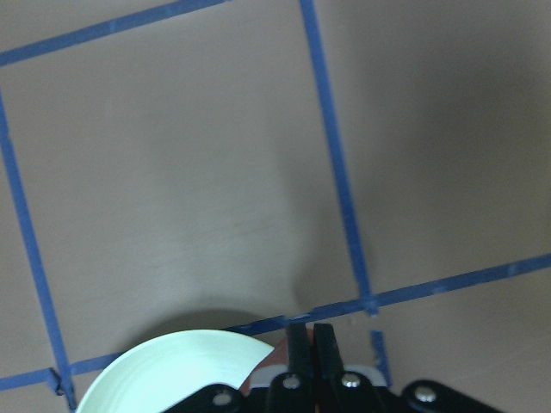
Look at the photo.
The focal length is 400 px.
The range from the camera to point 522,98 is 28 centimetres.
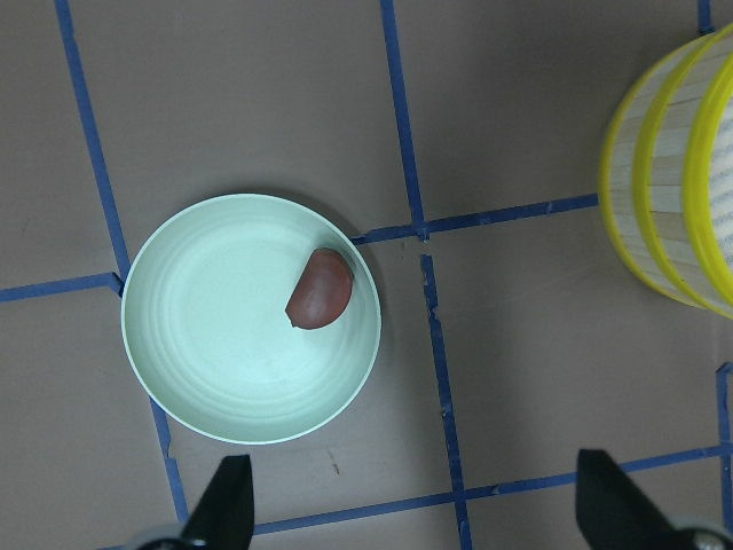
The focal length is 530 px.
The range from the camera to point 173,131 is 41 centimetres.
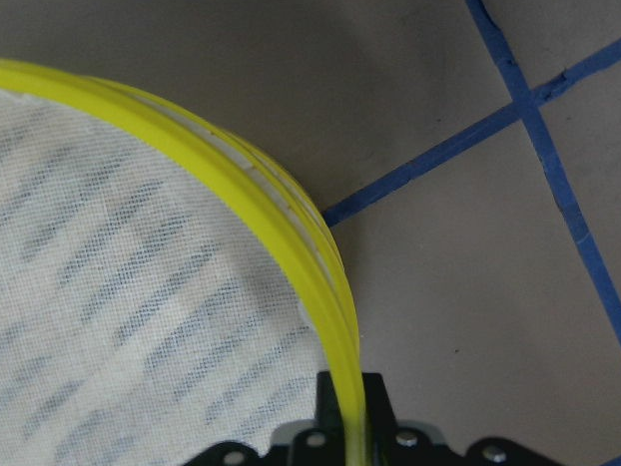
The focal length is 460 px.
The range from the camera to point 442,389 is 28 centimetres.
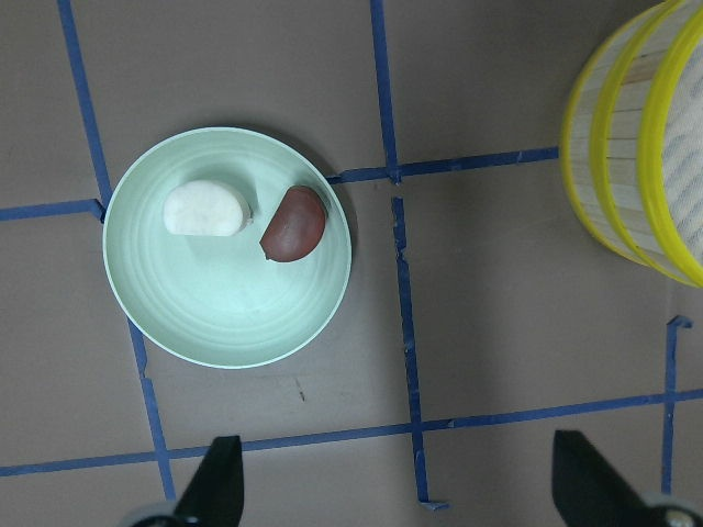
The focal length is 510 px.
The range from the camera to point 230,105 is 41 centimetres.
